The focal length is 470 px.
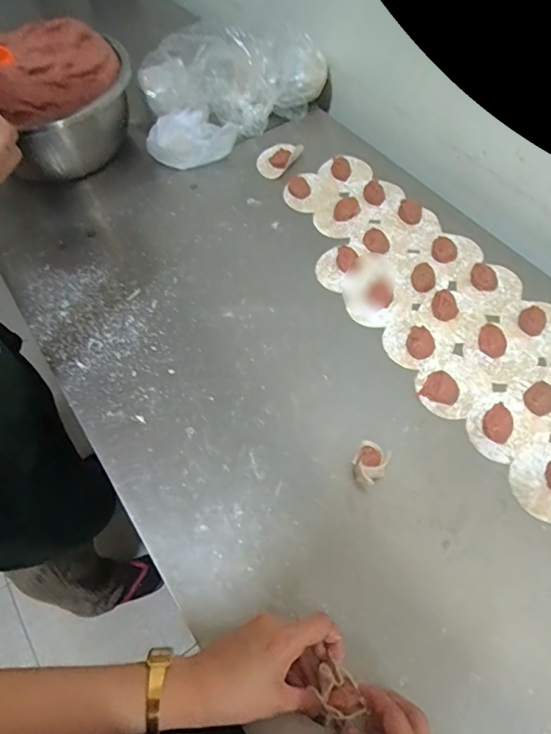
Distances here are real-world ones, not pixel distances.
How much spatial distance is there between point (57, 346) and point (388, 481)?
1.453 ft

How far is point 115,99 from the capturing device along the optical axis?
2.293 feet

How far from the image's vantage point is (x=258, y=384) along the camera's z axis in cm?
56.6

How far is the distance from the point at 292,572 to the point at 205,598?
0.280ft

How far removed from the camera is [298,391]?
56.0 cm

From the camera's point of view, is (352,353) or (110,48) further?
(110,48)

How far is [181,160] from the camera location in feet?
2.462

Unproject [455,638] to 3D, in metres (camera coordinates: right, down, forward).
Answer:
(0.162, 0.245, 0.424)

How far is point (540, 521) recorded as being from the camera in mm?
473

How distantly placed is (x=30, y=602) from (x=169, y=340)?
98.3 cm

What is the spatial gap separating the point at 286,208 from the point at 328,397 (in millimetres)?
317

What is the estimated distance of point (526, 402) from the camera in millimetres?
530

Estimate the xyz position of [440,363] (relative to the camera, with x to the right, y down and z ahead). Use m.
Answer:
(0.199, -0.004, 0.566)

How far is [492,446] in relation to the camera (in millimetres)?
510

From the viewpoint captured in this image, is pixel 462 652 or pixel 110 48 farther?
pixel 110 48

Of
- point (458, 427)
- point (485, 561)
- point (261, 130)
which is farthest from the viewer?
point (261, 130)

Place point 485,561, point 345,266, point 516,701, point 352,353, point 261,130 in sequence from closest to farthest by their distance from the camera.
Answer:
1. point 516,701
2. point 485,561
3. point 352,353
4. point 345,266
5. point 261,130

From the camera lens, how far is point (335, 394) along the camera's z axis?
55.7 cm

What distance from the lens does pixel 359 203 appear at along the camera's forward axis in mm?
695

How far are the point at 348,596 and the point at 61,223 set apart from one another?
0.677 meters

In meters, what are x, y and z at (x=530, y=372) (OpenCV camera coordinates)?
(0.299, 0.007, 0.553)

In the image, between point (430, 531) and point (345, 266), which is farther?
point (345, 266)

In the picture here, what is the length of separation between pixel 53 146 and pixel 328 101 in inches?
18.89
